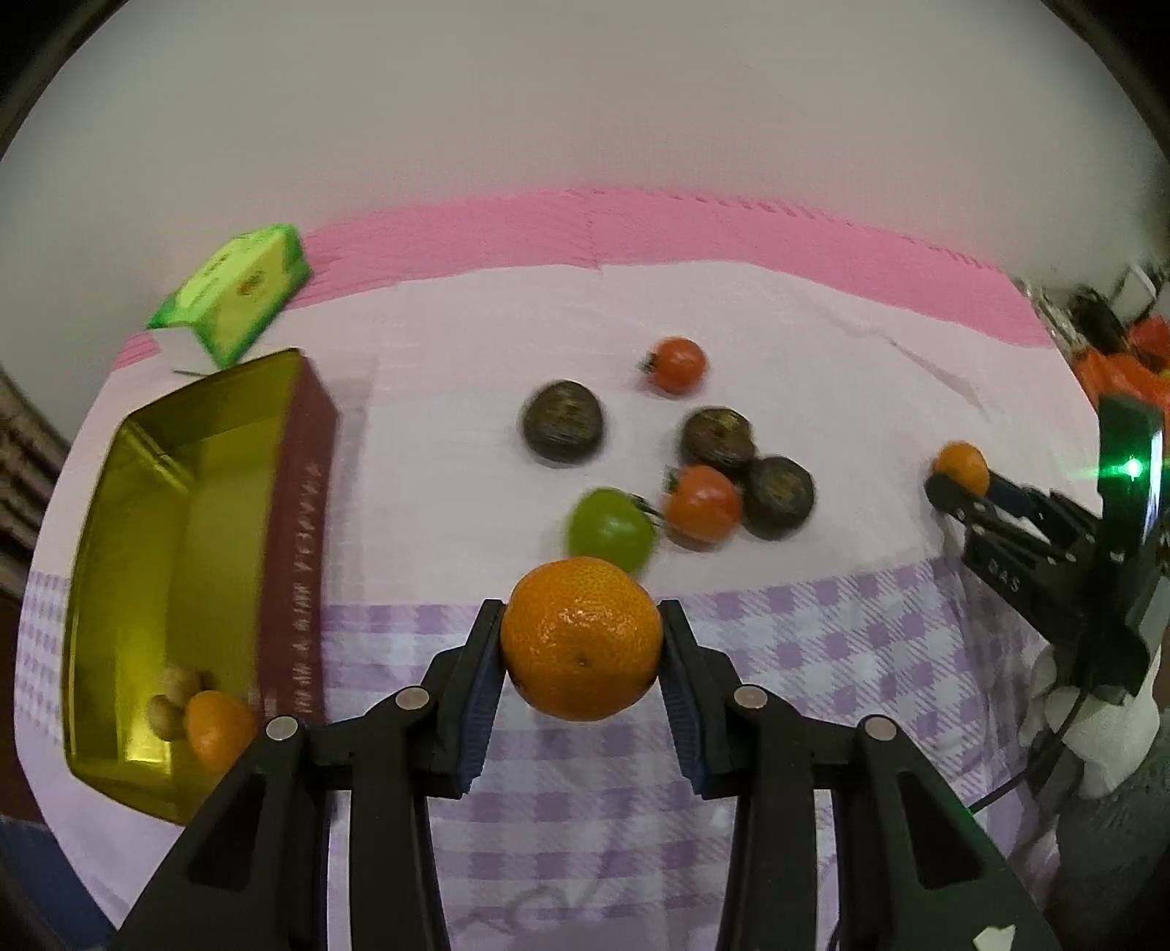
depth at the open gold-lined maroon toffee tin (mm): 166
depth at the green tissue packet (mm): 242
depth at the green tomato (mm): 170
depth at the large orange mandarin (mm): 92
